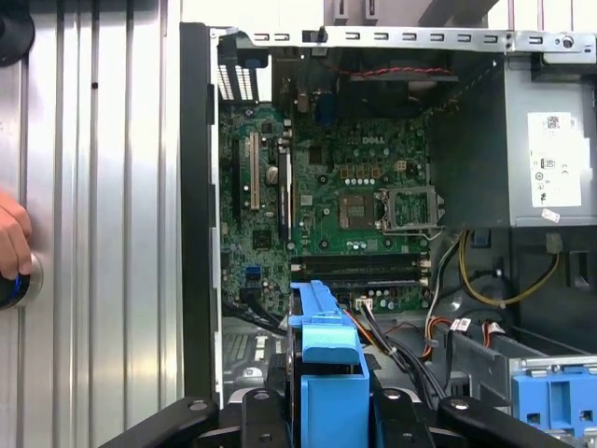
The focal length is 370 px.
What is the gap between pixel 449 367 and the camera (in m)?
0.37

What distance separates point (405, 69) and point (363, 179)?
0.16m

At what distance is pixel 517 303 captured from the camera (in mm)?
431

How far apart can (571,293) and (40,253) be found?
565 millimetres

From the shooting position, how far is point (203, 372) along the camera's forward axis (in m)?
0.26

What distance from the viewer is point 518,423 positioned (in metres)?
0.10

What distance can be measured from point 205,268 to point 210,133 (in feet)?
0.32

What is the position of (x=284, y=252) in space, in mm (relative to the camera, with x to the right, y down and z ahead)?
(-13, 28, 426)

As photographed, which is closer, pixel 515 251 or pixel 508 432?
pixel 508 432

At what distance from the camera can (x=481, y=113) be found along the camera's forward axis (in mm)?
335

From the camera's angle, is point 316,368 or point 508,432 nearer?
point 508,432

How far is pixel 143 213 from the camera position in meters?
0.44

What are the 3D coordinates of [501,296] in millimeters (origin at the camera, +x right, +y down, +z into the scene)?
(250, 83, 447)

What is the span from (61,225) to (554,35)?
1.715ft

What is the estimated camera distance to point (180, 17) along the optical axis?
449 mm

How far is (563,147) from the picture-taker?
0.30m

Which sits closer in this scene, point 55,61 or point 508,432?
point 508,432

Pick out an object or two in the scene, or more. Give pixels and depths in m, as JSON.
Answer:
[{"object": "motherboard", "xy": [346, 204], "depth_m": 0.431}]
